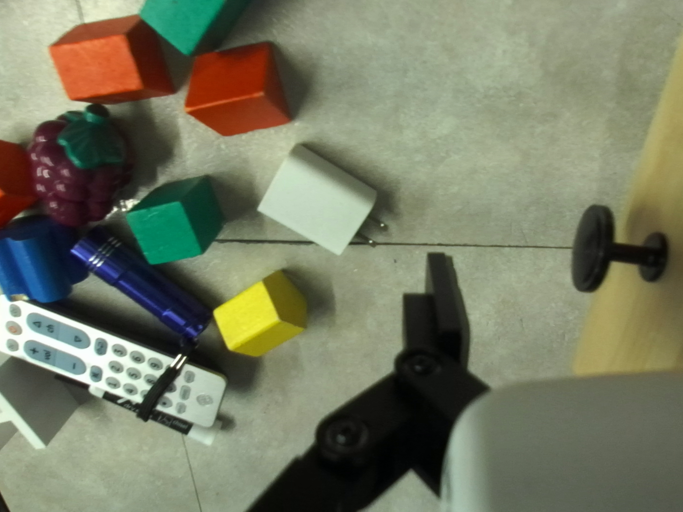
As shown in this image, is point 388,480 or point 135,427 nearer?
point 388,480

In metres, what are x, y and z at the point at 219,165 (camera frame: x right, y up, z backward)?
(-0.069, 0.052, -0.296)

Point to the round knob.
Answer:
[593,249]

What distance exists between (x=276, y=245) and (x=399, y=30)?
0.141 metres

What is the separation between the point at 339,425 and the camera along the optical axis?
0.318 ft

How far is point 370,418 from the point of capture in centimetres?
9.9

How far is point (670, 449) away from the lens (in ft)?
0.214

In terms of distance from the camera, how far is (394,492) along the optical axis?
16.07 inches

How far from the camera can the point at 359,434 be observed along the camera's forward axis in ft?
0.311

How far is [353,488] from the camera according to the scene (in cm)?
9.2

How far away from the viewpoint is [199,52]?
24.6cm

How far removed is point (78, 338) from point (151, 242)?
4.20 inches

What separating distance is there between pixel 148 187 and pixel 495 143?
201 millimetres

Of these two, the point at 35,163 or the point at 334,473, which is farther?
the point at 35,163

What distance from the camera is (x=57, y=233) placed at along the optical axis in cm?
30.6

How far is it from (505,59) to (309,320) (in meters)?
0.197

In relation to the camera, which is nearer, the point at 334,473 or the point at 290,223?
the point at 334,473

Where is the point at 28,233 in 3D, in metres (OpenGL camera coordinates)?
(-0.174, 0.013, -0.299)
